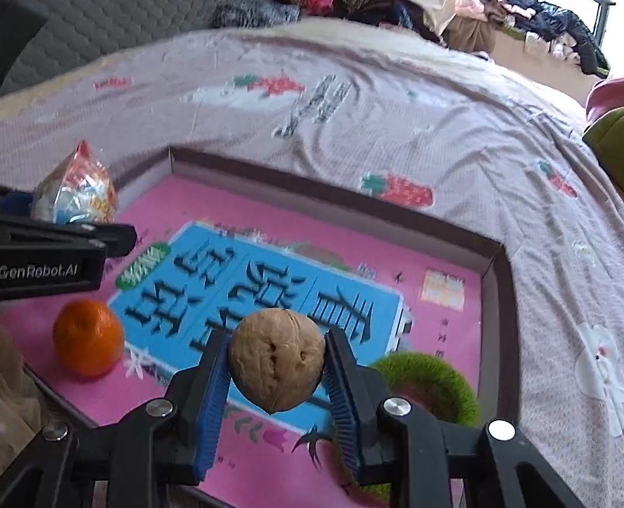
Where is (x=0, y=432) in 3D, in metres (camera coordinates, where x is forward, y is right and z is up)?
(0.080, -0.114, -0.069)

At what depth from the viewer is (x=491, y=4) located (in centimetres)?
182.8

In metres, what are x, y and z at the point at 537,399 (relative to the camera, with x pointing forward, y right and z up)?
(0.178, 0.146, -0.092)

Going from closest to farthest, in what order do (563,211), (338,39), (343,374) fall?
1. (343,374)
2. (563,211)
3. (338,39)

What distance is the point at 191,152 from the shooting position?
29.4 cm

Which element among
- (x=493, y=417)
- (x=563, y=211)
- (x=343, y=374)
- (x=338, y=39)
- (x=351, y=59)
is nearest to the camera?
(x=343, y=374)

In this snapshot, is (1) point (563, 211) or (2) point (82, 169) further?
(1) point (563, 211)

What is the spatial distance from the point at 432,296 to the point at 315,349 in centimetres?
14.8

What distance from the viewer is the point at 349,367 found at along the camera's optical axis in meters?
0.095

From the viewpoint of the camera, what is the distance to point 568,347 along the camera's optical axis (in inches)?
8.21

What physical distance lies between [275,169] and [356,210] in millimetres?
73

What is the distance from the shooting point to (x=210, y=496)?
0.120 metres

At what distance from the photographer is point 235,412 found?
0.516 feet

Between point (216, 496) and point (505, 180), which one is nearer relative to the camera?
point (216, 496)

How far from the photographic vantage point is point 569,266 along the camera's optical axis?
275mm

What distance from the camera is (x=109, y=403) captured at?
146 mm

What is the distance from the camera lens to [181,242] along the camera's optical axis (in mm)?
242

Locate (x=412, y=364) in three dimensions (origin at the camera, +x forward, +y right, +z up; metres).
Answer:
(0.167, 0.051, -0.055)

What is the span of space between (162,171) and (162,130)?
10.4cm

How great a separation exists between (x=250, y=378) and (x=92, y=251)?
7.5cm

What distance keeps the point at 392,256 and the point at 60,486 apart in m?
0.241

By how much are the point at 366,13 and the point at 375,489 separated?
1.882m

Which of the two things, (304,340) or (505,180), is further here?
(505,180)
